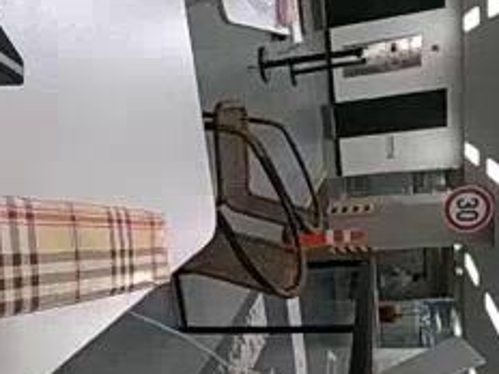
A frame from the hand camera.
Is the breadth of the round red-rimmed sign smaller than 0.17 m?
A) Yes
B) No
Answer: B)
